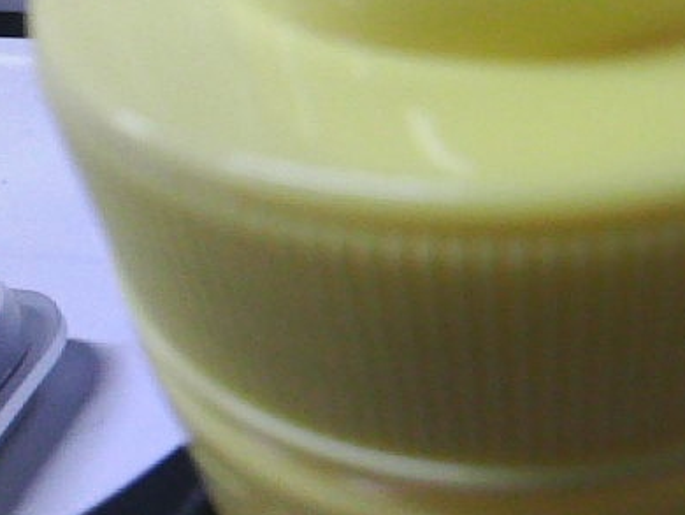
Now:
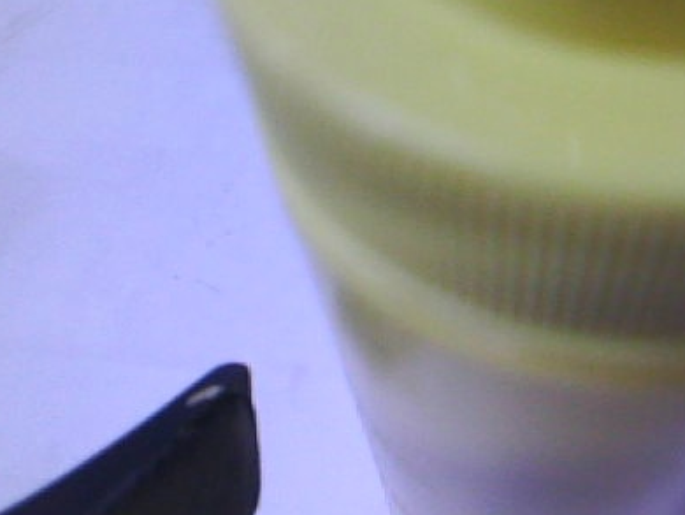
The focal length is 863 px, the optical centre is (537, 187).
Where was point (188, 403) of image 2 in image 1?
on the gripper
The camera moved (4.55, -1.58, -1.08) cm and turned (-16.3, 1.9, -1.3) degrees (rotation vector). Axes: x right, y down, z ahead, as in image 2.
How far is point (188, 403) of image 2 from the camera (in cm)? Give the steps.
Same point in image 1: it moves with the camera, so can't triangulate
Depth: about 9.9 cm
